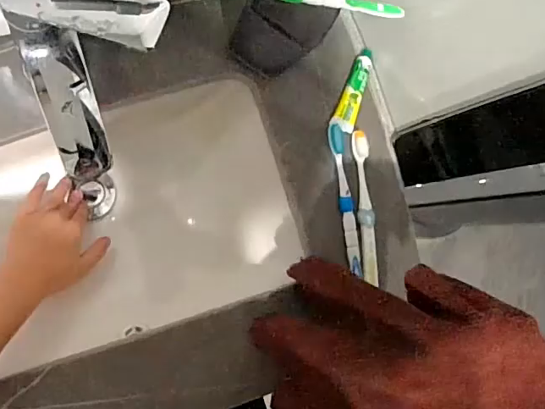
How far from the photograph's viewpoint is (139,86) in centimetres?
45.9

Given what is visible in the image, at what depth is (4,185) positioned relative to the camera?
491 millimetres

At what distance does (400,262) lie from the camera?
0.528 m

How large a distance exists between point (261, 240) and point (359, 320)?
0.700 feet

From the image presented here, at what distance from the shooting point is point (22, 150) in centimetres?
50.2

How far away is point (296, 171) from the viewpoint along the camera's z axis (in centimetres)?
49.6

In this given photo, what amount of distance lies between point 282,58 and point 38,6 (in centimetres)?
27.7

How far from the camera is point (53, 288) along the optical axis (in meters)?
0.430

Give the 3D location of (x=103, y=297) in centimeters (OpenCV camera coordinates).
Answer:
(-17.5, 9.6, 51.4)

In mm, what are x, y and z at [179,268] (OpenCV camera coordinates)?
(-97, 67, 536)

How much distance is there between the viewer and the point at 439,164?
531 millimetres

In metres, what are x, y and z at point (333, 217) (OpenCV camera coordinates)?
(0.059, 0.011, 0.502)

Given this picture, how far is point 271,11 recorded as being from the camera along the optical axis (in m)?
0.495

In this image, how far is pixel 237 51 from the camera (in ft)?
1.599
